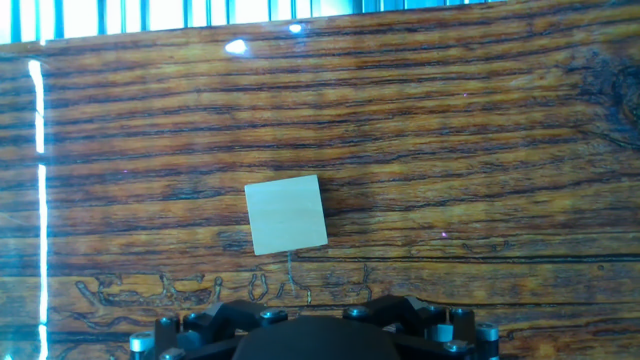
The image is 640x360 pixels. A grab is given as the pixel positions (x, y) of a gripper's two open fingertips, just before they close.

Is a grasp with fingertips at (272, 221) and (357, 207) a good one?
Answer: No

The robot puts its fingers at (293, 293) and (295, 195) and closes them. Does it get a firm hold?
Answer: No

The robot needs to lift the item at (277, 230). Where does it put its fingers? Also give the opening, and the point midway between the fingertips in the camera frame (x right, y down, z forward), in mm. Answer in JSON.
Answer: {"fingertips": [[242, 219], [334, 204]], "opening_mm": 82, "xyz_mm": [-30, 32, 395]}

